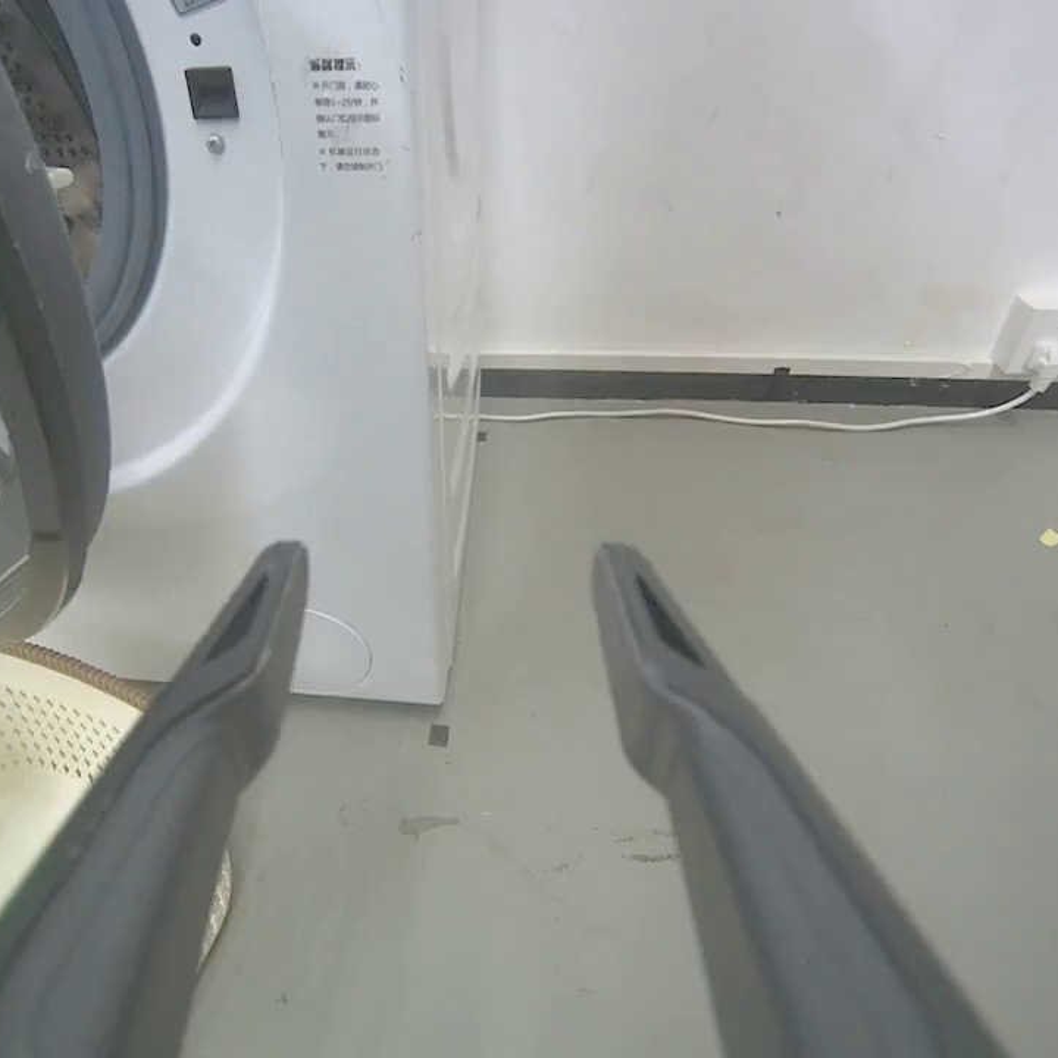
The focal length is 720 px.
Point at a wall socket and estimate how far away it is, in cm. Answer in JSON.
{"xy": [1057, 321], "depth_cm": 83.0}
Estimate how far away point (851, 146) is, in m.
0.764
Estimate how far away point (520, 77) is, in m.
0.764
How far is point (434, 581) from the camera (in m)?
0.505
